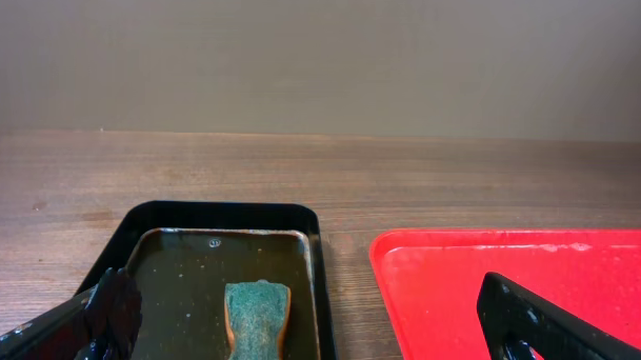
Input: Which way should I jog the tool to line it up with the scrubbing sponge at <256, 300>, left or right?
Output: left
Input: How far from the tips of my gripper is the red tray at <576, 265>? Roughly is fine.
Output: around 401 mm
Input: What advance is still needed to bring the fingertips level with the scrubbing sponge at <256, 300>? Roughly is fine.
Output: around 119 mm
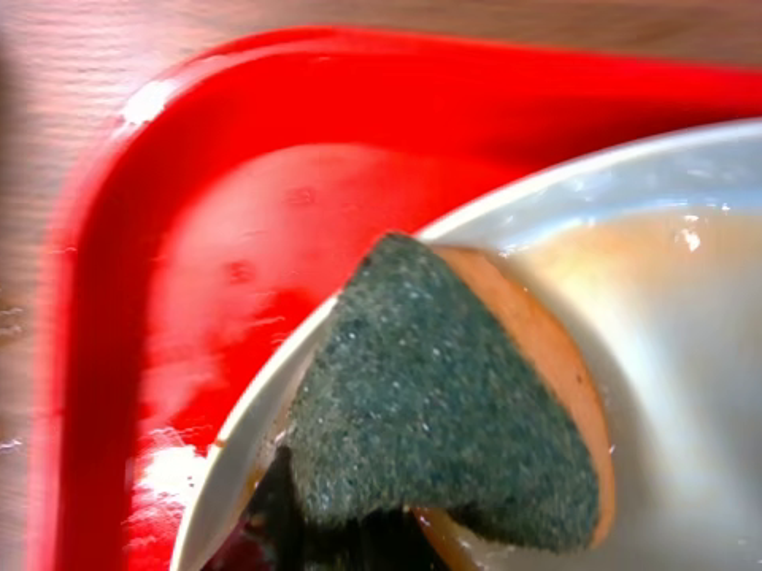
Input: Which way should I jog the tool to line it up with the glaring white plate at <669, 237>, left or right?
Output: right
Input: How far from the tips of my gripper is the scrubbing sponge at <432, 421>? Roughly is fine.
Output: around 27 mm
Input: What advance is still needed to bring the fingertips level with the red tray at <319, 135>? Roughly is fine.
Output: around 26 mm
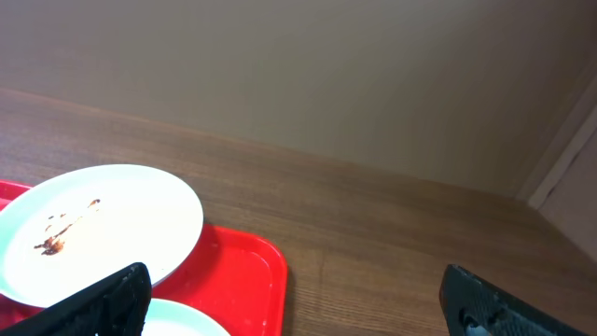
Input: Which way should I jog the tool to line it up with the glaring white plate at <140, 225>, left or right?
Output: left
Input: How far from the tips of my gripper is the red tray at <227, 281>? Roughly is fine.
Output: around 237 mm
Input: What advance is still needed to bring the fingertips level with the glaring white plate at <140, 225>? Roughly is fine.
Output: around 199 mm
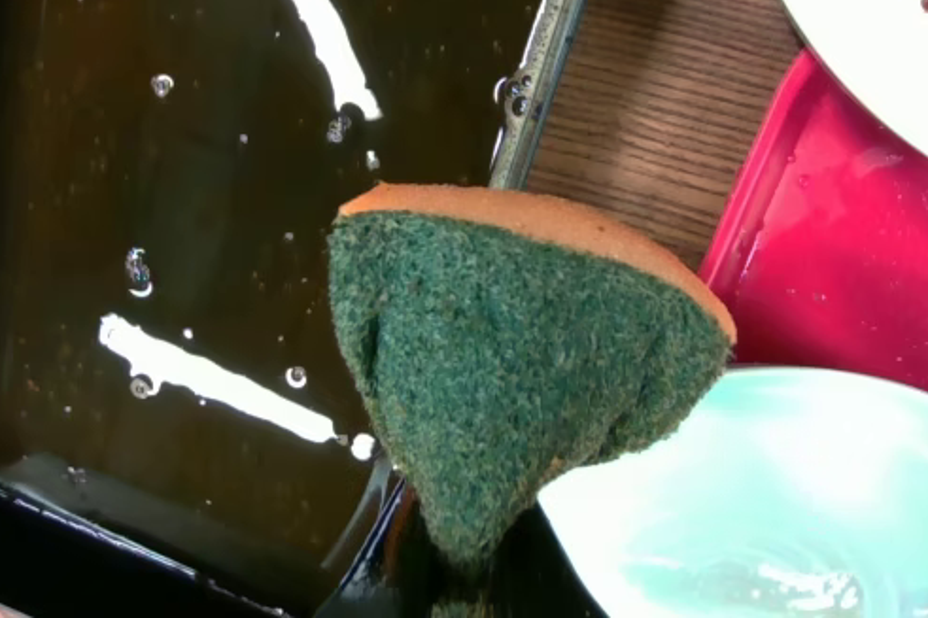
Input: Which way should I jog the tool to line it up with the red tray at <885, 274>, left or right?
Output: right
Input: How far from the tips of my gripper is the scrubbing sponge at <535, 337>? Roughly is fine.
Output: around 37 mm
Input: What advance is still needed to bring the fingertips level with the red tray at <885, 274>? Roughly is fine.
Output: around 74 mm
